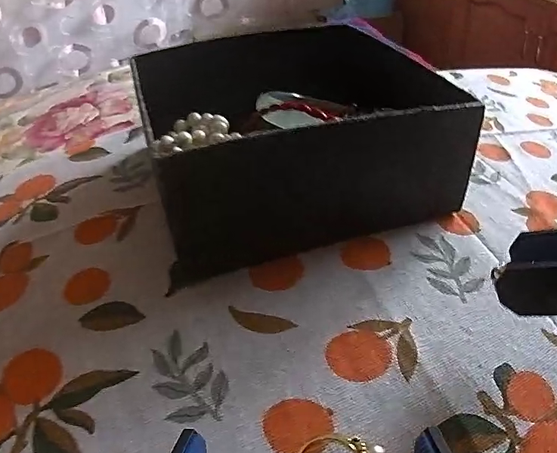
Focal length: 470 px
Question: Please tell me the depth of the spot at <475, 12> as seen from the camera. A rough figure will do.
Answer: 146 centimetres

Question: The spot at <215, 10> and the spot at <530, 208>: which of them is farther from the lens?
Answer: the spot at <215, 10>

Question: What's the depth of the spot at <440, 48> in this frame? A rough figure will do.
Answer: 169 centimetres

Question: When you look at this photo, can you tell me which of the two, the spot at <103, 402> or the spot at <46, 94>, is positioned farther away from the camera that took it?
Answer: the spot at <46, 94>

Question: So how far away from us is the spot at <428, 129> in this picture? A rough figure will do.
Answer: 17 centimetres

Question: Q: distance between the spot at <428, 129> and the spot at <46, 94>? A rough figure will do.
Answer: 128 centimetres

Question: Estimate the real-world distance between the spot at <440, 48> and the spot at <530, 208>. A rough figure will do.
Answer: 171 centimetres

